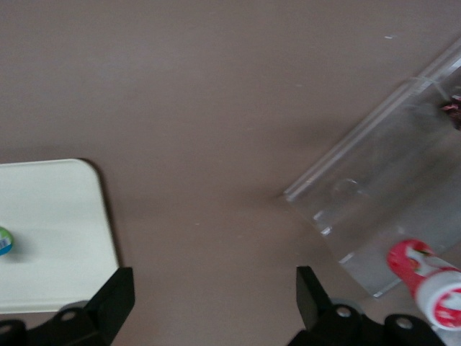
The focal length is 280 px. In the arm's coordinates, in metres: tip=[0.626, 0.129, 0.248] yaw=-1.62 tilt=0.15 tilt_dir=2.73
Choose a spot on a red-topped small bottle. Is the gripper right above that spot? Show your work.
Red-topped small bottle: at (432, 285)
Going straight down, the gripper lands at: (236, 163)
Offset right in the picture ≈ 0.191 m
Offset up in the picture ≈ -0.082 m
Picture right, in the arm's axes = (cos(yaw), sin(yaw)) = (cos(-1.62), sin(-1.62)) = (-0.049, -0.999)
Picture up, in the arm's axes = (-sin(yaw), cos(yaw)) = (0.999, -0.049)
Move = offset right × picture right + offset up × picture up = 0.191 × (-0.049, -0.999) + (-0.082) × (0.999, -0.049) = (-0.091, -0.187) m
New position = tip + move = (0.626, 0.129) + (-0.091, -0.187) = (0.535, -0.058) m
Length of the move = √((-0.091)² + (-0.187)²) = 0.208 m
Lined up (within 0.02 m)? 0.208 ≥ 0.02, so no
